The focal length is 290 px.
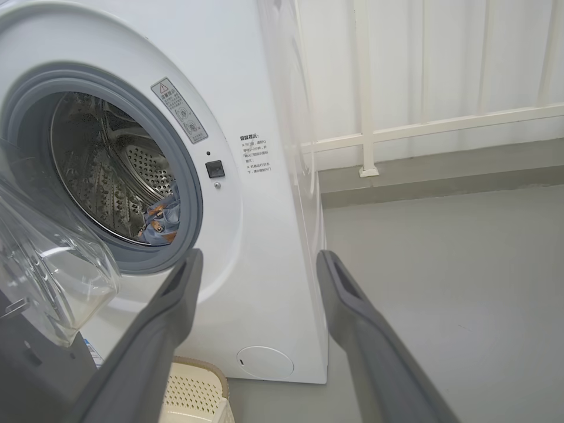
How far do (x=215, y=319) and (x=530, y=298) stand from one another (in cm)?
66.5

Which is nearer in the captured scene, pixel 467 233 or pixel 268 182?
pixel 268 182

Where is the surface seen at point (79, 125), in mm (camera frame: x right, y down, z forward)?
(-417, -178, 536)

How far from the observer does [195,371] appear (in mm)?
472

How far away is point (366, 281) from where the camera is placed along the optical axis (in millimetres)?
784

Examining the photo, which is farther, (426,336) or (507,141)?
(507,141)

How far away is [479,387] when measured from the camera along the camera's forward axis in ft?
1.642

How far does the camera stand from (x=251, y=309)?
0.448 meters

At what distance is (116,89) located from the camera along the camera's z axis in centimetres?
31.6

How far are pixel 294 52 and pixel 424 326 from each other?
60.1 cm

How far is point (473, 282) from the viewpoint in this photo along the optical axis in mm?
722

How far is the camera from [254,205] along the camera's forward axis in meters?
0.359

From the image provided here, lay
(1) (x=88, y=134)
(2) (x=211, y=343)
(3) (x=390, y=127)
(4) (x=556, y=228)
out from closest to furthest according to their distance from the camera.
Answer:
(2) (x=211, y=343) < (1) (x=88, y=134) < (4) (x=556, y=228) < (3) (x=390, y=127)

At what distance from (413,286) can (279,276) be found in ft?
1.575

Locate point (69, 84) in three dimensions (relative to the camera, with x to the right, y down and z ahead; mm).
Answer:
(-262, -157, 317)

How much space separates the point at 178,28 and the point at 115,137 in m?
0.497

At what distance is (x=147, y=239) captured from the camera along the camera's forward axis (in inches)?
20.92

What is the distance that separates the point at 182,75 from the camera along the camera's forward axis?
0.301m

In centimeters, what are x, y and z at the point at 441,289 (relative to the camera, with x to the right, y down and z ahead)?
(37.8, 18.6, 72.1)

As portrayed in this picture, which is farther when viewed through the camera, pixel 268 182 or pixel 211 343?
pixel 211 343

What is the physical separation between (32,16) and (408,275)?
88.1 centimetres

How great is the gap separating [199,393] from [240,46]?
21.46 inches

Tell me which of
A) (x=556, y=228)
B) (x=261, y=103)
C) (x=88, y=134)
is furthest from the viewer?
(x=556, y=228)
